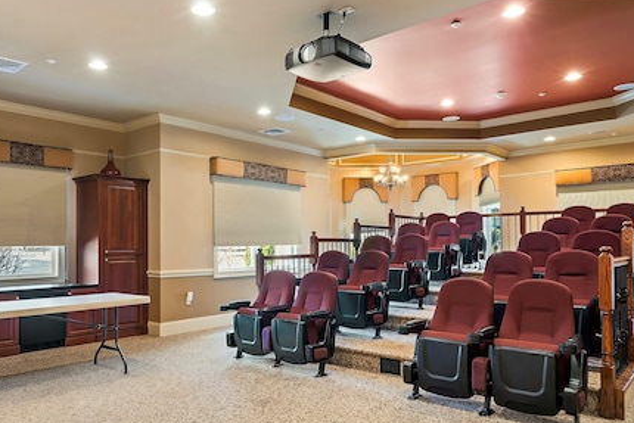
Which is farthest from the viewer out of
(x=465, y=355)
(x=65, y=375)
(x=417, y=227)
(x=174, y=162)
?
(x=417, y=227)

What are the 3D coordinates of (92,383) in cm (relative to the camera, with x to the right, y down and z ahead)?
(-214, 164, 442)

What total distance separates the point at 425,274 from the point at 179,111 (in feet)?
13.3

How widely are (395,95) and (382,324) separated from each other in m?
3.42

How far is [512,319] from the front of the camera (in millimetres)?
4040

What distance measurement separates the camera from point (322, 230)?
9.80 metres

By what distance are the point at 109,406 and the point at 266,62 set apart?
3.55 metres

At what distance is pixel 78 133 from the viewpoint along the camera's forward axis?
22.2 feet

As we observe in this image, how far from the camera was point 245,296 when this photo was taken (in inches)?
312

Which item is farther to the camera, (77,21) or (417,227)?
(417,227)

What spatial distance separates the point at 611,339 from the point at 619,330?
0.61 metres

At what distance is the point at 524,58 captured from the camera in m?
6.08

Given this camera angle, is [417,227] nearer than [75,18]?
No

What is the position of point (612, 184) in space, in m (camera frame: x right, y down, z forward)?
(5.05, -0.42, 9.06)

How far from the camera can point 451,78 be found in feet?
22.0

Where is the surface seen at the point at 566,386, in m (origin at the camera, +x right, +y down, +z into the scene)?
(1.73, 1.23, 3.52)

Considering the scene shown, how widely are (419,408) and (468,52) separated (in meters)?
3.92

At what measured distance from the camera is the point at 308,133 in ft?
27.1

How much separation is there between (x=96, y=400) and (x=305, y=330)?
2.01m

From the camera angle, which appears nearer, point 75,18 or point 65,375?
point 75,18

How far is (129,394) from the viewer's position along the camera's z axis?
413 cm

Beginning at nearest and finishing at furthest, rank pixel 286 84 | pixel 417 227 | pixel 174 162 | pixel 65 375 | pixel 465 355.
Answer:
pixel 465 355 → pixel 65 375 → pixel 286 84 → pixel 174 162 → pixel 417 227

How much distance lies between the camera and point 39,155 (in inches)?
245
